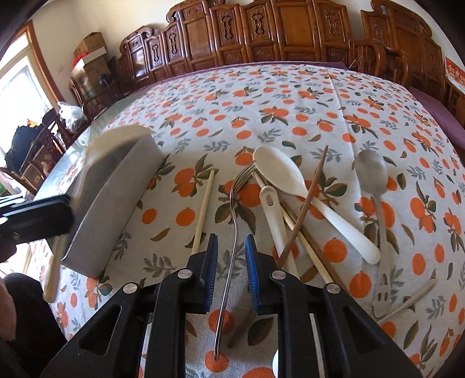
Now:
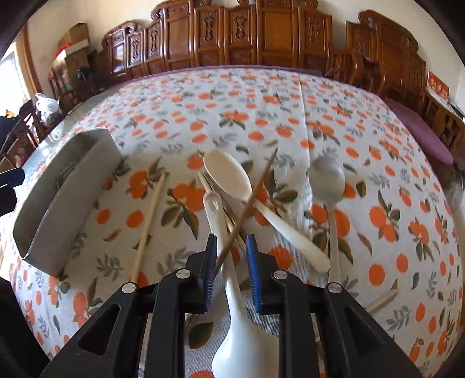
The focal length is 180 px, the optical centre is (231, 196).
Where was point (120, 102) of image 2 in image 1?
[151, 103]
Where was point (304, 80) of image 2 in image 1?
[332, 73]
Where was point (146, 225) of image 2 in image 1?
[199, 222]
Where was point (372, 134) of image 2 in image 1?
[405, 125]
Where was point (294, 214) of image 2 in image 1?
[346, 207]
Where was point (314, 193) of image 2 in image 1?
[361, 186]
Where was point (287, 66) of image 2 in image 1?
[311, 60]
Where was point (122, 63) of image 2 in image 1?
[143, 67]
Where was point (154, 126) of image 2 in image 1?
[193, 125]
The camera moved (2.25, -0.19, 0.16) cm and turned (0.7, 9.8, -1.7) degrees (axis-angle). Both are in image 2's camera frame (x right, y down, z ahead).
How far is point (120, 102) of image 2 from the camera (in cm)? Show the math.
Same point in image 1: (151, 103)
Lens distortion: too large to triangulate
Estimated depth ≈ 41.8 cm
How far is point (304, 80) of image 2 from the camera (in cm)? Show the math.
Same point in image 1: (332, 73)
Lens distortion: too large to triangulate
Estimated depth ≈ 39.7 cm
